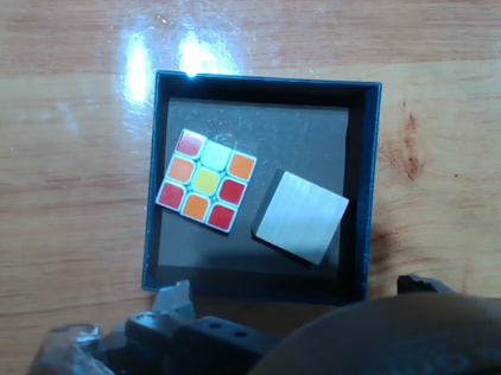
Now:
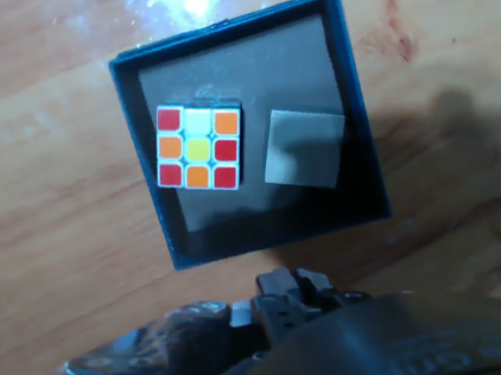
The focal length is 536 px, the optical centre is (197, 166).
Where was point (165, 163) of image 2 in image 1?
[171, 182]
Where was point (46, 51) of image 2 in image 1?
[93, 48]
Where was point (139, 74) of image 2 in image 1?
[170, 100]
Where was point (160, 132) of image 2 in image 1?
[177, 152]
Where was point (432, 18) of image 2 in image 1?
[443, 149]
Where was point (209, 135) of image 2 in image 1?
[221, 172]
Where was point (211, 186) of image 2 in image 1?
[205, 221]
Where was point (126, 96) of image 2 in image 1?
[158, 108]
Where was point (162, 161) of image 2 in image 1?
[168, 180]
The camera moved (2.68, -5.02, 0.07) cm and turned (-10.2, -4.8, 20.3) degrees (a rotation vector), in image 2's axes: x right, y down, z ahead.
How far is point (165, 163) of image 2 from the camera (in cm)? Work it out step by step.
In image 1: (171, 182)
Lens distortion: small
Corrected for the turn = (171, 182) rotated by (10.2, 4.8, -20.3) degrees = (205, 88)
Disparity in y = 88 − 163 = -75 px
Pixels from centre = 88 − 166 = -78 px
Depth = (focal length × move down − pixels from centre × move ahead) ÷ disparity = (536 × (-5.02) − (-78) × 0.07) ÷ (-75) = (-2690.72 − (-5.46)) ÷ (-75) = -2685.26 ÷ (-75) = 35.8 cm
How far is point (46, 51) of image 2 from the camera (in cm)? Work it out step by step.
In image 1: (93, 48)
Lens distortion: small
Corrected for the turn = (93, 48) rotated by (10.2, 4.8, -20.3) degrees = (82, -14)
Disparity in y = -14 − 51 = -65 px
Pixels from centre = -14 − 166 = -180 px
Depth = (focal length × move down − pixels from centre × move ahead) ÷ disparity = (536 × (-5.02) − (-180) × 0.07) ÷ (-65) = (-2690.72 − (-12.6)) ÷ (-65) = -2678.12 ÷ (-65) = 41.2 cm
